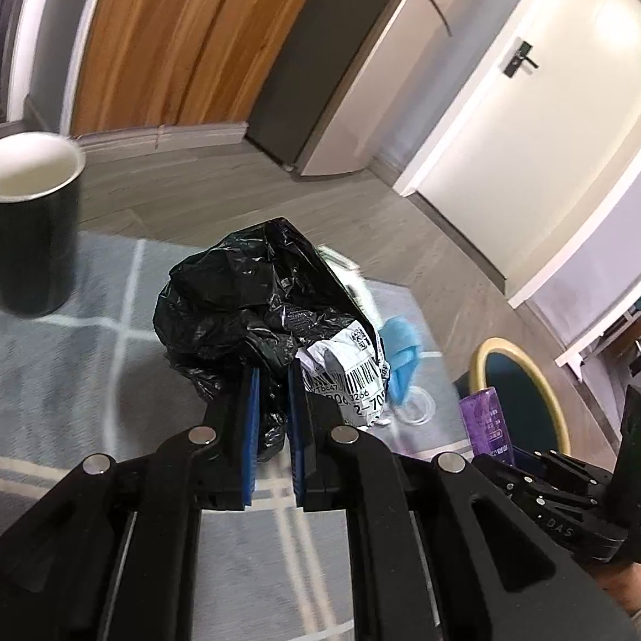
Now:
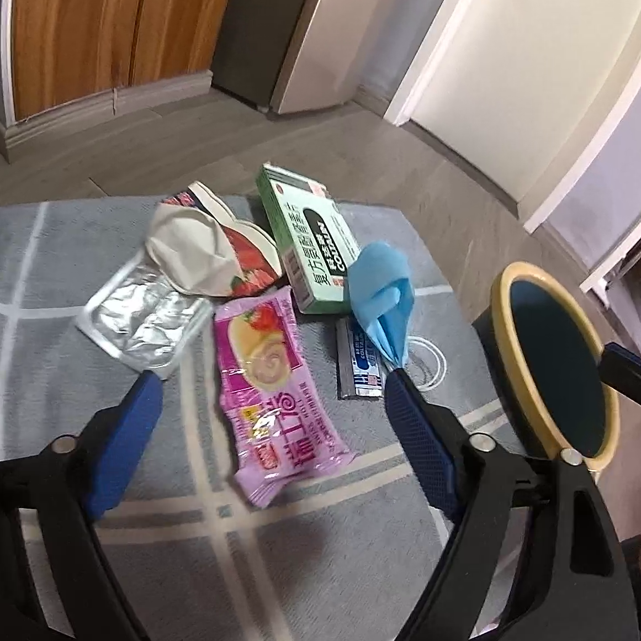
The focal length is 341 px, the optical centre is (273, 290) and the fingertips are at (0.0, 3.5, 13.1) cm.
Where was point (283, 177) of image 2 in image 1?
[335, 258]
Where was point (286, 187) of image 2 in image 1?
[334, 266]
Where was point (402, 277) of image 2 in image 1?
[414, 345]
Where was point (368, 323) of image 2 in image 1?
[390, 372]
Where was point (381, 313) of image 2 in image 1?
[397, 367]
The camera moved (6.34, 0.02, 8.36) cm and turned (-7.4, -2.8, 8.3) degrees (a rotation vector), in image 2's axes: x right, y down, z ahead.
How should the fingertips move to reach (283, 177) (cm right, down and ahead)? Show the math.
Same point in image 1: (335, 258)
Lens distortion: small
Without the rotation = (335, 258) rotated by (7.4, 2.8, -8.3) degrees = (345, 202)
Parallax in x = 345 - 283 = 62 px
Pixels from centre = 345 - 273 = 72 px
Depth = (focal length * move right - pixels from centre * move ahead) / parallax = (341 * 6.34 - 72 * 8.36) / 62 = (2161.94 - 601.92) / 62 = 1560.02 / 62 = 25.2 cm
Right of the camera ~ 0.7 cm
Down from the camera ~ -8.6 cm
From the fingertips = (right, down, depth) - fingertips = (0.7, -8.6, 25.2) - (0.0, 3.5, 13.1) = (0.7, -12.1, 12.1) cm
Between the fingers? no
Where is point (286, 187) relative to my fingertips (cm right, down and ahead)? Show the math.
Same point in image 1: (334, 266)
Lens distortion: small
Without the rotation = (334, 266) rotated by (7.4, 2.8, -8.3) degrees = (345, 211)
Parallax in x = 345 - 286 = 59 px
Pixels from centre = 345 - 273 = 72 px
Depth = (focal length * move right - pixels from centre * move ahead) / parallax = (341 * 6.34 - 72 * 8.36) / 59 = (2161.94 - 601.92) / 59 = 1560.02 / 59 = 26.4 cm
Right of the camera ~ 1.0 cm
Down from the camera ~ -8.2 cm
From the fingertips = (right, down, depth) - fingertips = (1.0, -8.2, 26.4) - (0.0, 3.5, 13.1) = (1.0, -11.7, 13.3) cm
Between the fingers? no
